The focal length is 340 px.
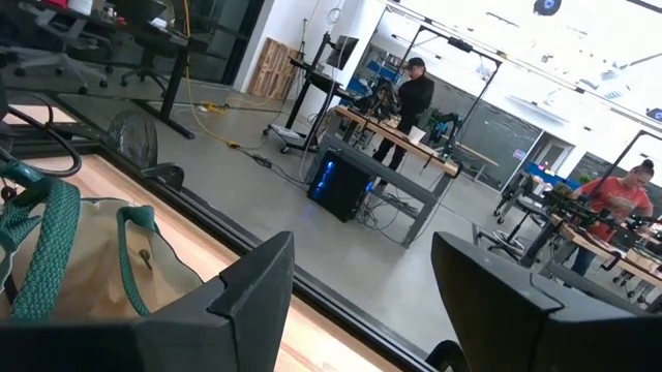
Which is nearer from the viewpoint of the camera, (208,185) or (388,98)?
(208,185)

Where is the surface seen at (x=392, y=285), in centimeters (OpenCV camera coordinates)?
(40.2, 72.9, 243.8)

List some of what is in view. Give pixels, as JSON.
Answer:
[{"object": "bag", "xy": [72, 259]}]

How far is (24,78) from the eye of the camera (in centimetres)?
256.7

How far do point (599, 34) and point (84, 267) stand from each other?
5841mm

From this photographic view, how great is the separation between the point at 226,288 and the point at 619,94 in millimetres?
5904

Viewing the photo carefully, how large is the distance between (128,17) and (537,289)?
9.505 feet

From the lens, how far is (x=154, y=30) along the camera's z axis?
243.8 centimetres

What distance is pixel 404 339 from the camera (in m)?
1.955

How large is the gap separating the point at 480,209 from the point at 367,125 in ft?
8.878

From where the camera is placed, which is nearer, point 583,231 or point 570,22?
point 583,231

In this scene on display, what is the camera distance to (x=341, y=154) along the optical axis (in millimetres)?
2966

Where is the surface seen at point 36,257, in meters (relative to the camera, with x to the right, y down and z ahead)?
(-0.122, 0.029, 0.134)

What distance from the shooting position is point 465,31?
4.888 meters

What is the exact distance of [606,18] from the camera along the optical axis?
14.060ft

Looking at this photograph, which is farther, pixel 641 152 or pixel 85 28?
pixel 641 152

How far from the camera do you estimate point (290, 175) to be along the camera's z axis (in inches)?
133.08

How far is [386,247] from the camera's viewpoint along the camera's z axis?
2946 millimetres
